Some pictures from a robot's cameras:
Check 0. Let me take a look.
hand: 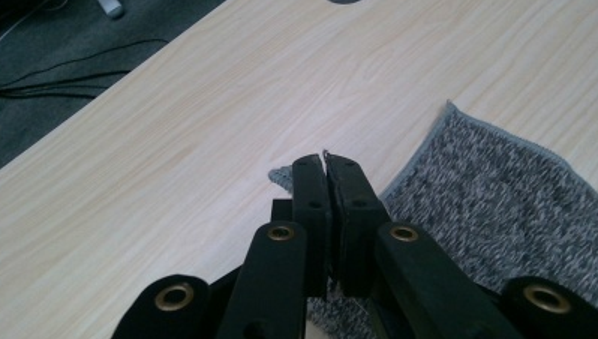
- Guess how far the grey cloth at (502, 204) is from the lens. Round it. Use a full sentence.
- The estimated depth of the grey cloth at (502, 204) from the camera is 21 cm.
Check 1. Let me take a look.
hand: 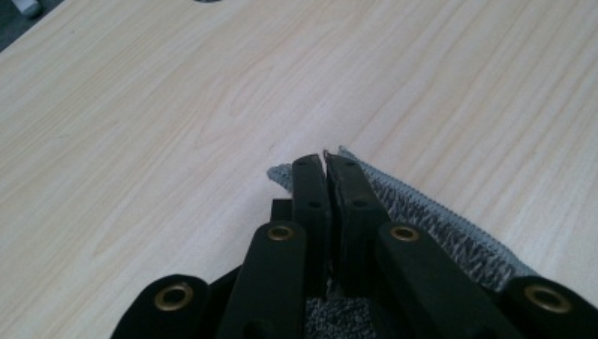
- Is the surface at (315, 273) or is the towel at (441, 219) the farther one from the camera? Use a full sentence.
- Of the surface at (315, 273) and the towel at (441, 219), the camera is farther from the towel at (441, 219).
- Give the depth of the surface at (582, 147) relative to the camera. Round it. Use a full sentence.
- The photo places the surface at (582, 147) at a depth of 15 cm.
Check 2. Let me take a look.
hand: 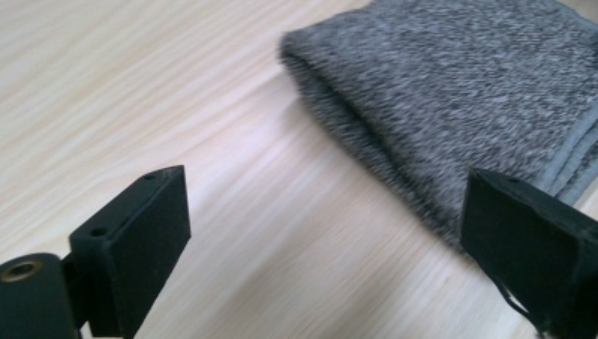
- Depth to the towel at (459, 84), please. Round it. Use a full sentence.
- Judging by eye, the towel at (459, 84) is 14 cm from the camera.
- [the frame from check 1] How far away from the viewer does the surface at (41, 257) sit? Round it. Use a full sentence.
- The photo places the surface at (41, 257) at a depth of 17 cm.
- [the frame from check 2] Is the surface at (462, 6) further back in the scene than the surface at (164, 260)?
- yes
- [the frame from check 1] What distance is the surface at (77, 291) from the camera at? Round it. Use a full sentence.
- The distance between the lens and the surface at (77, 291) is 16 cm.
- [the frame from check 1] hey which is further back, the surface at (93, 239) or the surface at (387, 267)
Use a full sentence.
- Between the surface at (93, 239) and the surface at (387, 267), the more distant from the lens is the surface at (93, 239).
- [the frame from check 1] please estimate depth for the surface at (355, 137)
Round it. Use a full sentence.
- Seen from the camera, the surface at (355, 137) lies at a depth of 17 cm.
